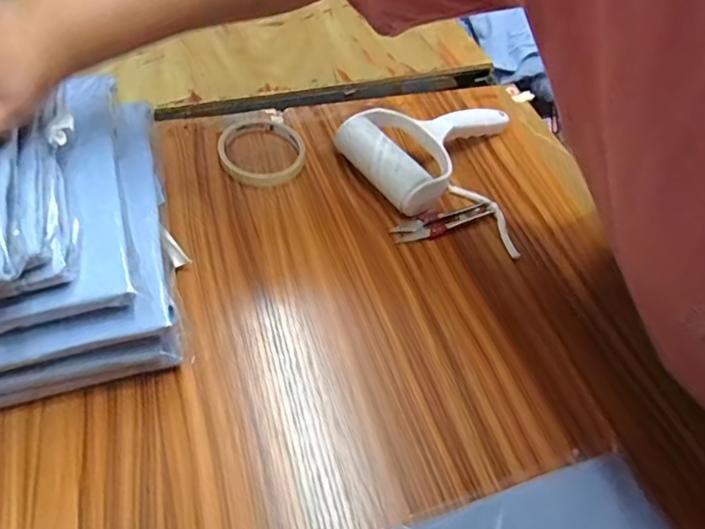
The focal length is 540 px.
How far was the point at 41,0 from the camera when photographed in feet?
1.038

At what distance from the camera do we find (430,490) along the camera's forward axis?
1.117 feet

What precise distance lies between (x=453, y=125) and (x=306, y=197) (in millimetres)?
162

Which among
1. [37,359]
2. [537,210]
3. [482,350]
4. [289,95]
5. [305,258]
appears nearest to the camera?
[37,359]

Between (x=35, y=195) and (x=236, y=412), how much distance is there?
0.188m

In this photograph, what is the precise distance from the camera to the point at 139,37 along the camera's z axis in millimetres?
356

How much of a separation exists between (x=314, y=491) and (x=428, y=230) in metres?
0.247

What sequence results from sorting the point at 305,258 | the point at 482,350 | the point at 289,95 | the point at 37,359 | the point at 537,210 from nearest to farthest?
the point at 37,359 < the point at 482,350 < the point at 305,258 < the point at 537,210 < the point at 289,95

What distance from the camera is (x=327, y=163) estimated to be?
53.6 cm

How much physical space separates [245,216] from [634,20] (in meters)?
0.339

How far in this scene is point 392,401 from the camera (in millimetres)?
386

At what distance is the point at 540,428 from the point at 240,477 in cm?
20.6

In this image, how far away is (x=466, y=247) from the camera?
482 mm

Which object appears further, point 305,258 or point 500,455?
point 305,258

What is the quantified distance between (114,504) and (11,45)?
27.5 centimetres

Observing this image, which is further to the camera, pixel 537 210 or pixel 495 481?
pixel 537 210

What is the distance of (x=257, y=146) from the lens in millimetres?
546

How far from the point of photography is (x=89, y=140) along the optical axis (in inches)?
15.60

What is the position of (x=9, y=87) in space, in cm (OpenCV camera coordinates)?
(-18.8, -9.7, 29.4)

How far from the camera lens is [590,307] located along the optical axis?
478mm

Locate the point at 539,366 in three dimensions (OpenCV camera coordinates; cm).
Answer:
(14.4, 7.8, 41.3)

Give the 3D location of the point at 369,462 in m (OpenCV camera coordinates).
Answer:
(0.011, 0.131, 0.355)

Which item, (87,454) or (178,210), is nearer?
(87,454)
